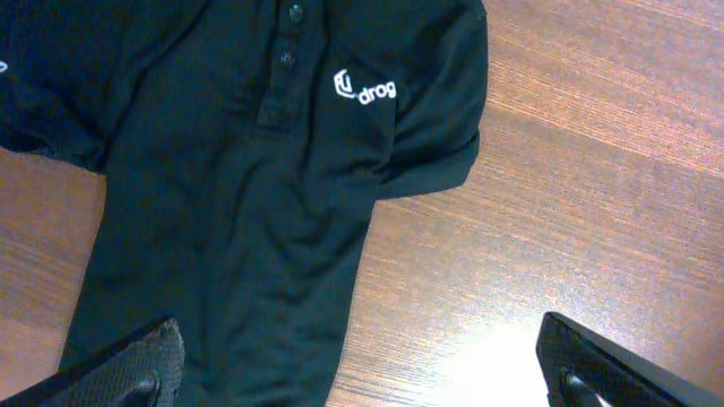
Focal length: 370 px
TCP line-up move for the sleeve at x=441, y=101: right by 6.2 centimetres / up by 1.9 centimetres
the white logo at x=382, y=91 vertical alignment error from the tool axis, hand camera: up by 2.6 centimetres
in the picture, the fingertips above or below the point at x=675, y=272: below
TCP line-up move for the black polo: left by 7.5 centimetres / up by 1.2 centimetres
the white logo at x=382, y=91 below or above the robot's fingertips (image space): above
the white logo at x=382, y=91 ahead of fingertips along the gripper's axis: 21.9 centimetres
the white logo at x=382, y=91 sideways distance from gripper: right by 1.6 centimetres
